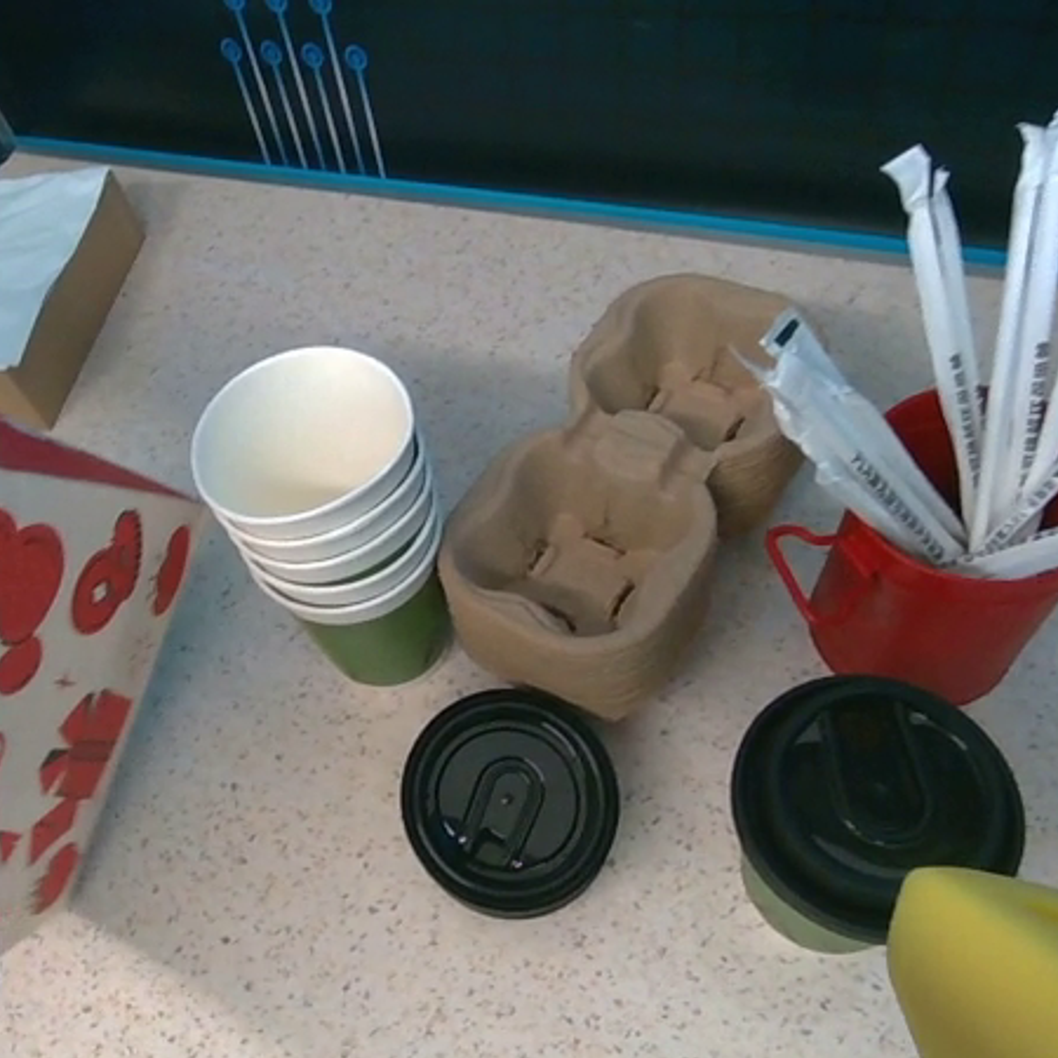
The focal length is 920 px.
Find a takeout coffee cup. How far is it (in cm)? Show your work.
Location: (878, 812)
Endpoints: (740, 866), (989, 738)
Apparent size = sqrt((989 - 740)**2 + (866 - 738)**2) = 280 px
True size ~ 8.9 cm
Distance from the camera = focal length * true size / apparent size = 920 * 8.9 / 280 = 29.2 cm
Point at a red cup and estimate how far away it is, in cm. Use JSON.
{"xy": [911, 621], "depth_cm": 36.5}
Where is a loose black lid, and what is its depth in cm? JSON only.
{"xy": [513, 800], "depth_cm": 39.4}
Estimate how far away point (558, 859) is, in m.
0.383
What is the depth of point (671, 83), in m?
0.576
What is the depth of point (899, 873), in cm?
28.0
